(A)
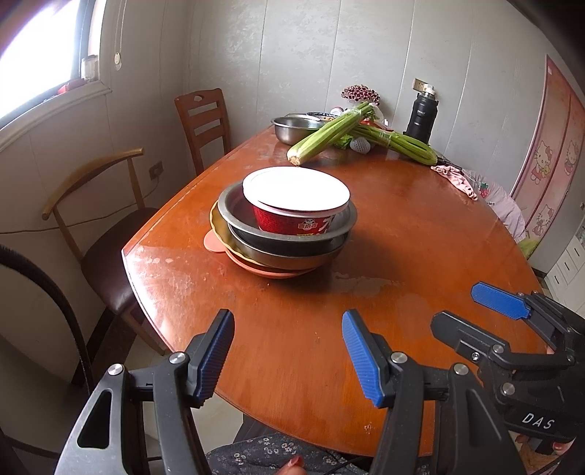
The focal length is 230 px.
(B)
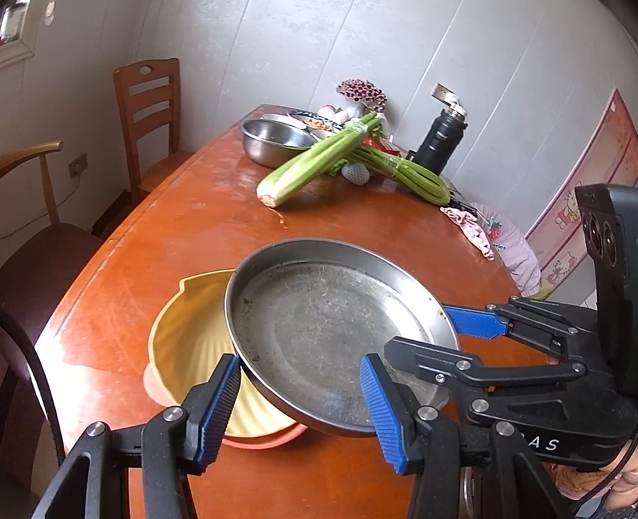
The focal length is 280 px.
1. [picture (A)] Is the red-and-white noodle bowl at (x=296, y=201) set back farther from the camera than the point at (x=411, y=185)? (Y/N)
N
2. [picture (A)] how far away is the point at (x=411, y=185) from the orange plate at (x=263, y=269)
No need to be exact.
The vector from the orange plate at (x=263, y=269) to the point at (x=411, y=185) has a length of 47 cm.
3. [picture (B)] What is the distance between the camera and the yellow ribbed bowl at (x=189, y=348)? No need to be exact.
In camera coordinates, the yellow ribbed bowl at (x=189, y=348) has a depth of 19 cm.
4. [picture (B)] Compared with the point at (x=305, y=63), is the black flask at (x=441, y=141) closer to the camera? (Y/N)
Y
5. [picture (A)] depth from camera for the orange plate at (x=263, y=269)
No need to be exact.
The camera is separated from the orange plate at (x=263, y=269) by 21 cm.
